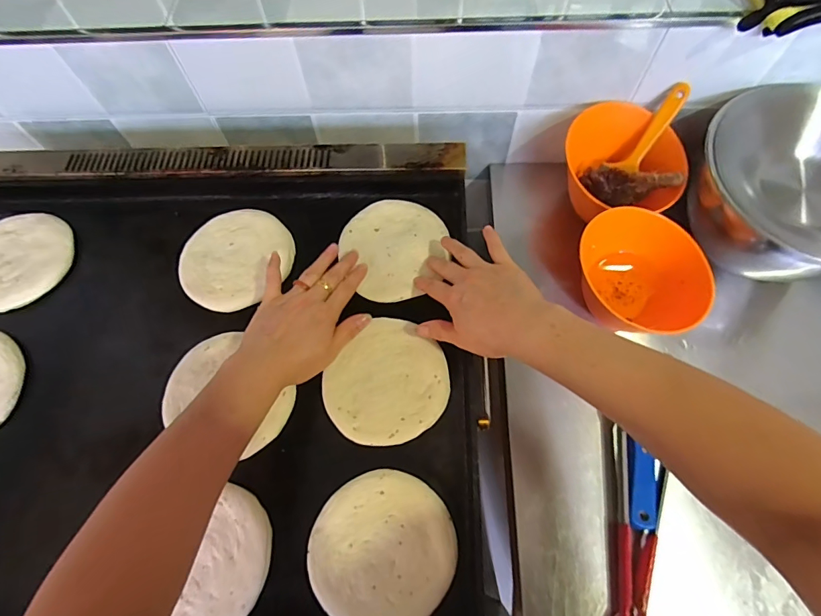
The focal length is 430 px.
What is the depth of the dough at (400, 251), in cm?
50.2
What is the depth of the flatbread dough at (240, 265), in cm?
50.0
